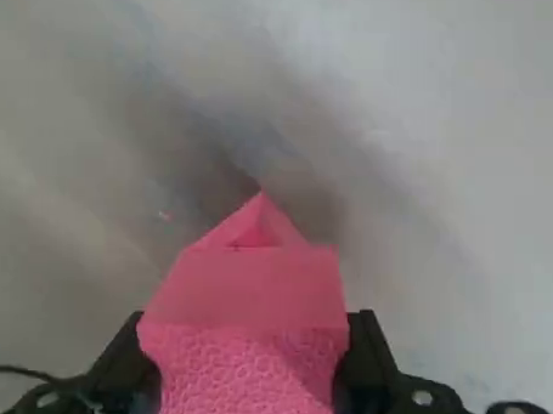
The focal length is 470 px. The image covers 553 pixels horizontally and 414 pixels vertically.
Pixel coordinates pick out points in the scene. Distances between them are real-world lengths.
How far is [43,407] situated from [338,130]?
0.182m

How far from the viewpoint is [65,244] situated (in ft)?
0.864

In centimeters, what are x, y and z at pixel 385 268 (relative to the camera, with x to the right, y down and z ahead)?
(6.0, 3.4, 26.0)

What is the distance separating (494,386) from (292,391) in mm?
208

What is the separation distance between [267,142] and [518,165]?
0.429 feet

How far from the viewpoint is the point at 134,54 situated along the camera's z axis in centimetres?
23.2

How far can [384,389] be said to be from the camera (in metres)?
0.106

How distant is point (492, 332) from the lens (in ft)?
0.880

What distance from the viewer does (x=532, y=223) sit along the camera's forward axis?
249 millimetres

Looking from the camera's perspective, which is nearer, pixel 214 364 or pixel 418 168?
pixel 214 364

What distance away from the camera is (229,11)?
0.225 m

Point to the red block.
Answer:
(246, 304)

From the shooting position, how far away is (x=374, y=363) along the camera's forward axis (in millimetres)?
115

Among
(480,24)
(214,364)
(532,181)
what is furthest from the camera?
(532,181)

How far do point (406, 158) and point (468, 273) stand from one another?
0.075m

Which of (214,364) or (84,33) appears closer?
(214,364)

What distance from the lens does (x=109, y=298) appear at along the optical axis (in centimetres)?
27.2

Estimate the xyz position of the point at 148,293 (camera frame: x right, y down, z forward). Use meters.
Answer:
(-0.072, 0.049, 0.270)
